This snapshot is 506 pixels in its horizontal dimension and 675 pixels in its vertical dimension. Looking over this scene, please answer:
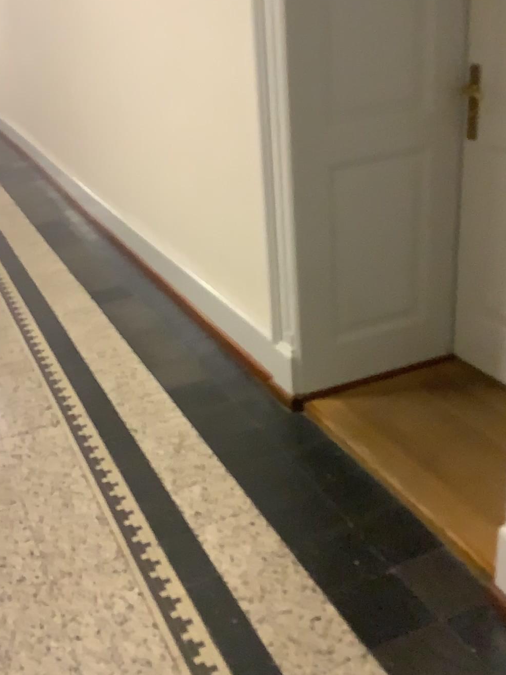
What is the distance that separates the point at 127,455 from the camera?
2.62 meters

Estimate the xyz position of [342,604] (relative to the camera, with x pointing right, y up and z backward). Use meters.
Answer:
(0.21, -0.64, -1.97)

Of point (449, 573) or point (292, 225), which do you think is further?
point (292, 225)

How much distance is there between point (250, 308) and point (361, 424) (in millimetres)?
699

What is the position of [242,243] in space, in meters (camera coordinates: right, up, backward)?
(-0.04, 0.35, -3.02)

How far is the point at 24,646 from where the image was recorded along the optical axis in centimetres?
191

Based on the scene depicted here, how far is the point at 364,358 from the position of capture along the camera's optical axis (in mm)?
2831

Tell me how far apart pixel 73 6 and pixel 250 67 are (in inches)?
92.5

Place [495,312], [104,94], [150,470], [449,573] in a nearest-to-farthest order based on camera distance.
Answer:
[449,573] → [150,470] → [495,312] → [104,94]

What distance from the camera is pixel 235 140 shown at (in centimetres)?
291

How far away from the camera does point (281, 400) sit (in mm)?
2848

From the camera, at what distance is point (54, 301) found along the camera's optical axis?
3.90 meters

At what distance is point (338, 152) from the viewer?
2.47 metres

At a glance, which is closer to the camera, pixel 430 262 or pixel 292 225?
pixel 292 225

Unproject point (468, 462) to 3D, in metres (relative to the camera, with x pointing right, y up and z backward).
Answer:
(0.64, -0.37, -2.41)

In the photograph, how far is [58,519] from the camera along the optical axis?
2338 millimetres

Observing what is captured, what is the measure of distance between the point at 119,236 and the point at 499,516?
326cm

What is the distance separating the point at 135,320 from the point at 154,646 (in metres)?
1.92

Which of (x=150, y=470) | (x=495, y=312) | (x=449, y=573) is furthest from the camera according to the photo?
(x=495, y=312)

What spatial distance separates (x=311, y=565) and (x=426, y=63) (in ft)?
5.07

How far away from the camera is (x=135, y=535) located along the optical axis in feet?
7.41

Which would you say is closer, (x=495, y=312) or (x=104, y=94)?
(x=495, y=312)

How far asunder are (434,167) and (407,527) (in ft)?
3.87
